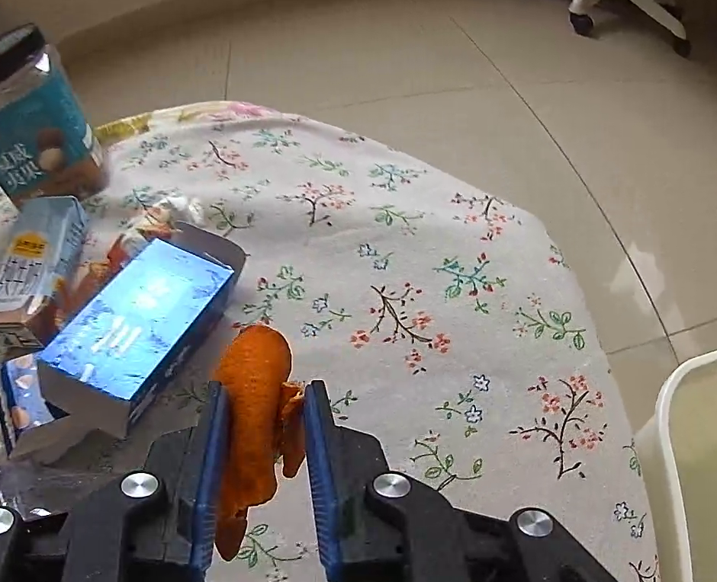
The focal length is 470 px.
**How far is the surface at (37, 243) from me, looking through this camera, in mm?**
approximately 288 mm

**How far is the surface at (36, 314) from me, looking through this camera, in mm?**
approximately 257 mm

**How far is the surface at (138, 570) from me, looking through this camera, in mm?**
approximately 57 mm

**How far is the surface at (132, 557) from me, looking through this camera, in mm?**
approximately 57 mm

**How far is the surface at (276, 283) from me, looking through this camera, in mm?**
approximately 289 mm

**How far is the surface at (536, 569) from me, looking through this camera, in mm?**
approximately 59 mm

